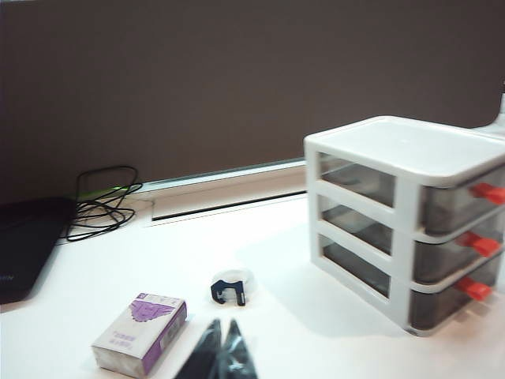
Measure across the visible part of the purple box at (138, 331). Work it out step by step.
Physical span ≈ 5.5 cm
Edge pixels: (118, 317), (165, 350)
Apparent span = √((165 − 118)² + (350 − 317)²) = 57 px
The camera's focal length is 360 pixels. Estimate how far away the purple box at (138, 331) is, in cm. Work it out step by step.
Distance = focal length × physical span ÷ apparent span = 360 × 5.5 ÷ 57 = 34.7 cm
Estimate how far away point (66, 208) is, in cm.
61.0
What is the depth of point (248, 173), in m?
0.732
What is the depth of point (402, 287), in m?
0.315
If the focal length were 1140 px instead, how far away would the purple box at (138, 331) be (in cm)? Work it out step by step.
Distance = focal length × physical span ÷ apparent span = 1140 × 5.5 ÷ 57 = 110.0 cm
